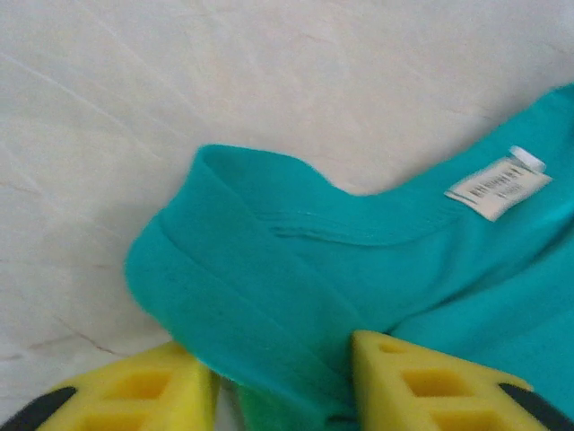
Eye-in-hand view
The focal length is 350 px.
Question: Where is the shirt at (296,269) left-right relative to the gripper fingers, and how far? Use cm. Answer in JSON. Positive means right.
Answer: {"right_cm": 0.3}

Question: How much higher or lower than the tool line is the shirt at (296,269), as seen by the wrist camera? Use cm. Answer in JSON. Positive means up.
Answer: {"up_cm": 2.0}

Question: In gripper-forward terms, how far away is the shirt at (296,269) from the tips? Use cm. Answer in JSON.
Answer: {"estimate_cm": 0.8}

